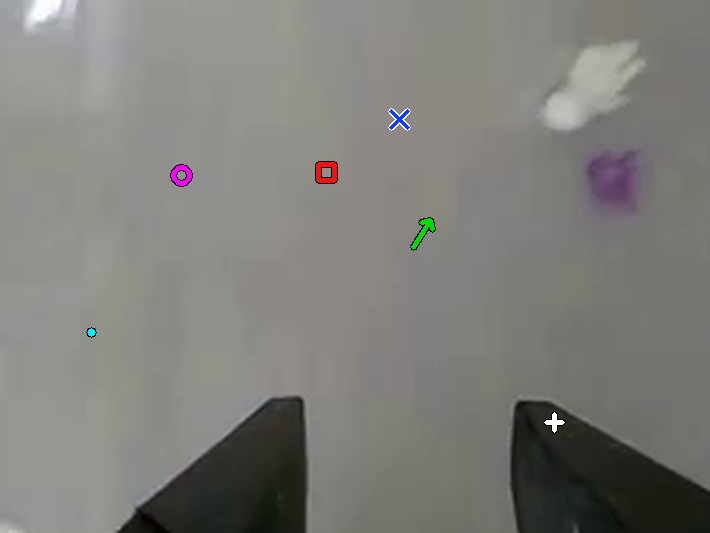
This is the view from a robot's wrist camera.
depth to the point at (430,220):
0.272 m
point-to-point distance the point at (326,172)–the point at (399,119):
0.027 m
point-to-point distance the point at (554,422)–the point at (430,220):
0.176 m
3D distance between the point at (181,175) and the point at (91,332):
0.047 m
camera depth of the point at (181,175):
0.235 m
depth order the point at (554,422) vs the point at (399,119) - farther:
the point at (399,119)
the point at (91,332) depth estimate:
0.232 m
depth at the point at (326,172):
0.253 m
